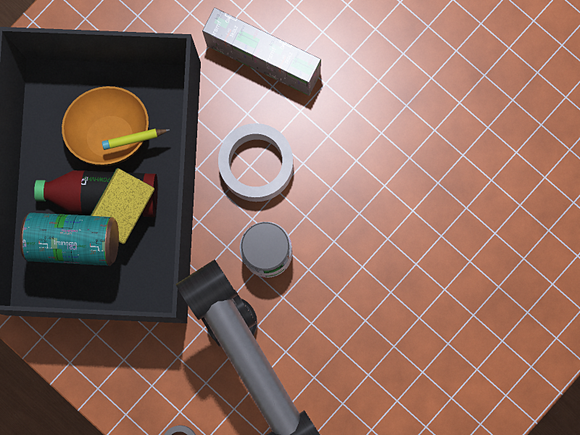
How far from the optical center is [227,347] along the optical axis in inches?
71.97

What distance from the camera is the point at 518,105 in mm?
2099

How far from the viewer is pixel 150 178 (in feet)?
6.687

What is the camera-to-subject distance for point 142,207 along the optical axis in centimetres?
200.5

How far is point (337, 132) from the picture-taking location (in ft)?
6.887

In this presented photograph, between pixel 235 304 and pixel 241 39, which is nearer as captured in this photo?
pixel 235 304

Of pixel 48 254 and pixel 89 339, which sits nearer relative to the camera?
pixel 48 254

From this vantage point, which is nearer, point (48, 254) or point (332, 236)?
point (48, 254)

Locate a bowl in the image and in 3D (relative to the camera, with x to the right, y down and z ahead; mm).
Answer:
[104, 124], at (-269, -135, 2097)

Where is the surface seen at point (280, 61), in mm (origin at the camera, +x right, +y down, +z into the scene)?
(-14, -217, 2019)

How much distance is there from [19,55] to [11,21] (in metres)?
1.004

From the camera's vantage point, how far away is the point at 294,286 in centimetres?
207.4

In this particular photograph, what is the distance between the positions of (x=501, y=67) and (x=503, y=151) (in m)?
0.124

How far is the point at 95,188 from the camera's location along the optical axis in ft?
6.659

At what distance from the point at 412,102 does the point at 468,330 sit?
1.109ft

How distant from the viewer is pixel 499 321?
206.3 cm

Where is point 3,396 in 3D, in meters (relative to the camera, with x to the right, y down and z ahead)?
(-0.582, 0.364, 2.945)

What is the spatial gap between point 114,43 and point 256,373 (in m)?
0.508
